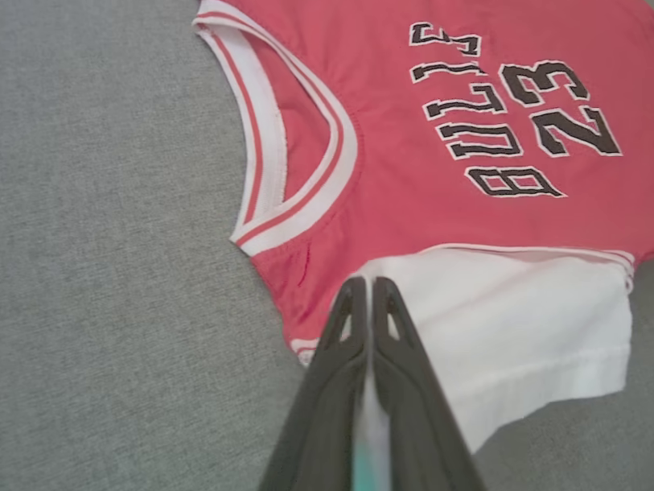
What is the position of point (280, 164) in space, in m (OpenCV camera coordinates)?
(-0.024, -0.043, 0.213)

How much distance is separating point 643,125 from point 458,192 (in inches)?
7.80

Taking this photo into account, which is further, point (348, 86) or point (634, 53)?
point (634, 53)

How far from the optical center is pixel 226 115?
8.96 inches

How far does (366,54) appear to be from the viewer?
0.262 meters

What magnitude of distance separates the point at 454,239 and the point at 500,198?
0.153 ft

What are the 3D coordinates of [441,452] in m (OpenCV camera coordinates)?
(0.018, 0.032, 0.058)

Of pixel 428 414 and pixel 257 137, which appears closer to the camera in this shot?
pixel 428 414

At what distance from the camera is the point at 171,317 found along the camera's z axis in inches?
6.96

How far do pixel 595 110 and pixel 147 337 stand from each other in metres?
0.334

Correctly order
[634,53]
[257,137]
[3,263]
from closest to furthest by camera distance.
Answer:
[3,263] < [257,137] < [634,53]

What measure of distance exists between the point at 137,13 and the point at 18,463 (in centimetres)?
25.4

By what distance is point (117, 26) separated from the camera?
0.251m

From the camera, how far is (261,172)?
0.210 m

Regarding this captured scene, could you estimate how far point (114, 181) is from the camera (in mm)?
200

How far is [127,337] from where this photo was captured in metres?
0.171

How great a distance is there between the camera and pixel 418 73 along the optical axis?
261 mm

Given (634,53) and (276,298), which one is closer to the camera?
(276,298)

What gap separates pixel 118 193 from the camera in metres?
0.197

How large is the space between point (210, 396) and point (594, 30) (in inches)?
17.04

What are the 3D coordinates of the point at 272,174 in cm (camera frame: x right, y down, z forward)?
(-2.8, -3.7, 21.1)

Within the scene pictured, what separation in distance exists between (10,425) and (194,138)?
0.148 meters

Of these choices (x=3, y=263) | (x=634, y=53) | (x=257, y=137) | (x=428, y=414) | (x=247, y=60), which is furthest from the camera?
(x=634, y=53)
